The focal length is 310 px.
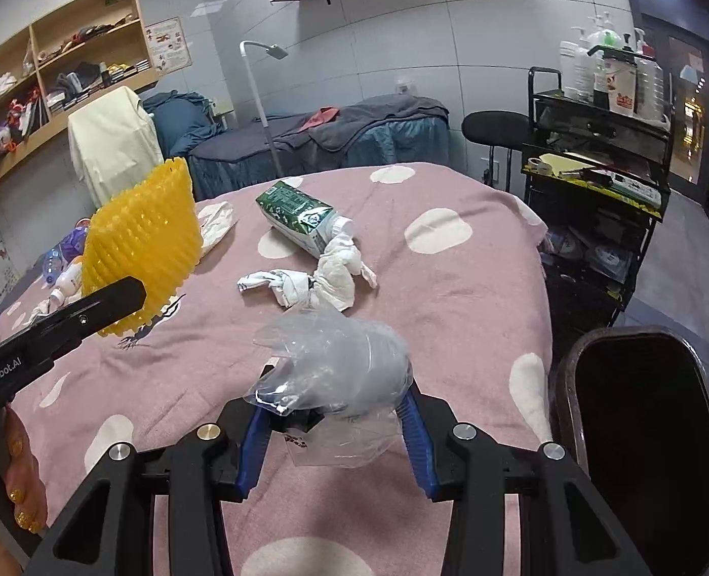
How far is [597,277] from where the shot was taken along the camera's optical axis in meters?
0.561

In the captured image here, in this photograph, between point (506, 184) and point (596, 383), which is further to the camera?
point (506, 184)

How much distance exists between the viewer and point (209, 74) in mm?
2201

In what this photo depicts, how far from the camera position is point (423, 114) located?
0.970 meters

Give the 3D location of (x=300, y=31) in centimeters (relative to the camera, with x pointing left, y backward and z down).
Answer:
(30.1, -140.1, -156.7)

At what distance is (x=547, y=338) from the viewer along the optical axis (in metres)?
0.234

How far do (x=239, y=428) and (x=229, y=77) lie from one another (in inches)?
124.05

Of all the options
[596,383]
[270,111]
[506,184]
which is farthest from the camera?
[270,111]

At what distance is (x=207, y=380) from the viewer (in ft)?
0.745

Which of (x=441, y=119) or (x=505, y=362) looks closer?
(x=505, y=362)

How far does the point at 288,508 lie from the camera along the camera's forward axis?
124 millimetres

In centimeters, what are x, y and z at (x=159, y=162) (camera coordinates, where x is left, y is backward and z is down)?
(99.2, -128.5, -65.8)

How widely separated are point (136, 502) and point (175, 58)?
128.20 inches

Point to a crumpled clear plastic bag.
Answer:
(337, 365)

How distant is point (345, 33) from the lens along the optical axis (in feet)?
4.025

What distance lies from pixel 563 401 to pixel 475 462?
0.209 meters

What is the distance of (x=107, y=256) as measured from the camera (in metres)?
0.106

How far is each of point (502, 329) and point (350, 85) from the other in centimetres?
169.1
